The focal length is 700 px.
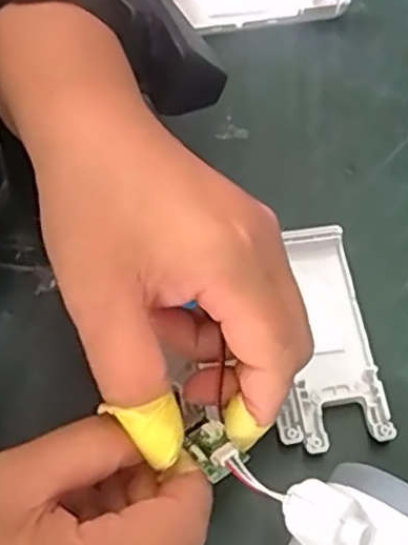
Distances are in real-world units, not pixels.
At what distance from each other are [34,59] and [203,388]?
133 millimetres

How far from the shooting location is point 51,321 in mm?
333

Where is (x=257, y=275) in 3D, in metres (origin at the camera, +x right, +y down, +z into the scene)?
(0.017, 0.001, 0.225)

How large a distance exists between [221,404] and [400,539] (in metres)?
0.078

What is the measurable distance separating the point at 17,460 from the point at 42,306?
0.114 m

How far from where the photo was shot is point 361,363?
313 mm

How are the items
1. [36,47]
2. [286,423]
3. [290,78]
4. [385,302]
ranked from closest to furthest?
[36,47] → [286,423] → [385,302] → [290,78]

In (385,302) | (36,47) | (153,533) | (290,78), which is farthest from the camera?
(290,78)

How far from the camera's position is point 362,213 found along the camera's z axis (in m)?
0.350

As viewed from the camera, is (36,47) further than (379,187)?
No

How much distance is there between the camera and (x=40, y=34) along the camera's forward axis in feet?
0.870

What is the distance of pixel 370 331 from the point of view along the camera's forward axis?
322 mm

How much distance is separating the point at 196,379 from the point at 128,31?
0.489 feet

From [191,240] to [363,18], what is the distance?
0.258 meters

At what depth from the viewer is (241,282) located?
22.3 cm

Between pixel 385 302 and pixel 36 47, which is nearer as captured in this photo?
pixel 36 47

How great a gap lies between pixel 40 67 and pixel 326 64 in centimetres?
19.5

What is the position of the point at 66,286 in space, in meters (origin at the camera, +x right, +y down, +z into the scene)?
(-0.044, 0.005, 0.238)

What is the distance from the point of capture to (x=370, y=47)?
0.402 m

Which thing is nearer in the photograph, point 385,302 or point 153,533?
point 153,533

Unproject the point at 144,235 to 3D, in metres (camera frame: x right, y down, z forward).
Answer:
(-0.018, -0.012, 0.224)

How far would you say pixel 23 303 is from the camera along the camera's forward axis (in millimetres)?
336

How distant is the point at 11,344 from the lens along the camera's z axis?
0.328 meters
